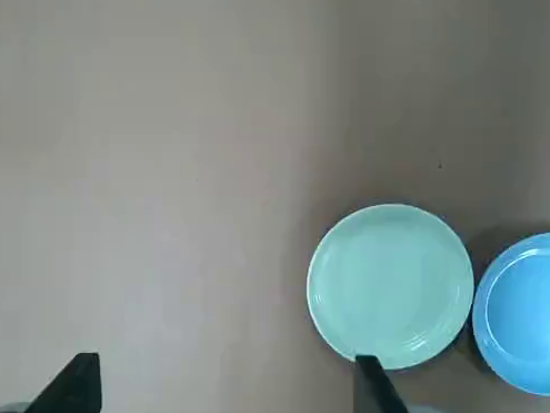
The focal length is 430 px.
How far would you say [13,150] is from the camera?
52.5cm

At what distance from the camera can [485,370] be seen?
1.803ft

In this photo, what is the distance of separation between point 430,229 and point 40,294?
0.49m

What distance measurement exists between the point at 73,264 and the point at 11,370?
0.16 m

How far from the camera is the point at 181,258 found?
533 millimetres

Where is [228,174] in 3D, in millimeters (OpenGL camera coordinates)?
(-59, 40, -534)

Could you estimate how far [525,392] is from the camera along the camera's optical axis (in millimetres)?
550

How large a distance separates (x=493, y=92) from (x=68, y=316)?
1.967 ft

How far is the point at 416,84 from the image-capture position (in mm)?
541

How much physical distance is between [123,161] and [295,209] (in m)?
0.22

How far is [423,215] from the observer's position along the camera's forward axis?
0.52 meters

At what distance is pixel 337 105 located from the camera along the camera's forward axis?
0.54m

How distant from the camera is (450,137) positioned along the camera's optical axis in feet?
1.78

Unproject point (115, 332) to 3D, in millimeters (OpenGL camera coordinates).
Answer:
(-203, -160, -531)

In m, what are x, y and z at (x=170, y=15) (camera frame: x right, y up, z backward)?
(-0.129, 0.235, -0.529)

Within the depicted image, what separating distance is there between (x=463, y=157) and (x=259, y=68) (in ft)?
0.90

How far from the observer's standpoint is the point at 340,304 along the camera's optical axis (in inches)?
21.02

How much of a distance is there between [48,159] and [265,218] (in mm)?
281
